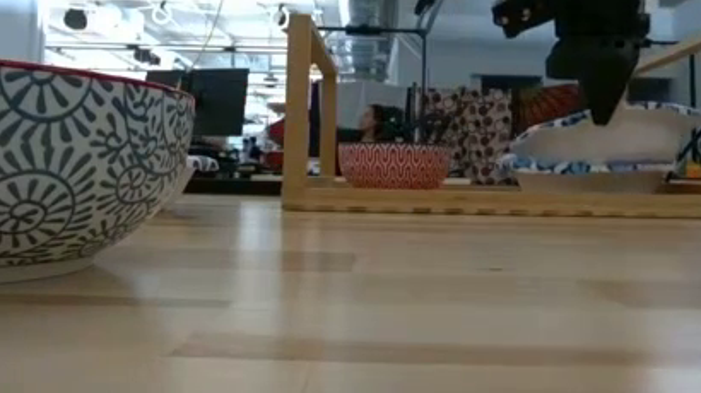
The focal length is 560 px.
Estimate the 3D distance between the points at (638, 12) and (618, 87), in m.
0.076
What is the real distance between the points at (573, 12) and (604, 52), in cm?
7.4
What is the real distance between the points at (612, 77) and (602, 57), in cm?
1.6
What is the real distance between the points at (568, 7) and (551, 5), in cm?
1.3
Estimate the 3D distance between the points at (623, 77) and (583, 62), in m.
0.027
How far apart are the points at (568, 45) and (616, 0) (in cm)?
6.2
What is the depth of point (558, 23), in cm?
43.4
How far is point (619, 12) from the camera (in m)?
0.416
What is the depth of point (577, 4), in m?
0.427
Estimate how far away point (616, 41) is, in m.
0.377
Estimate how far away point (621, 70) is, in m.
0.366
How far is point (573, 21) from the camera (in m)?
0.434
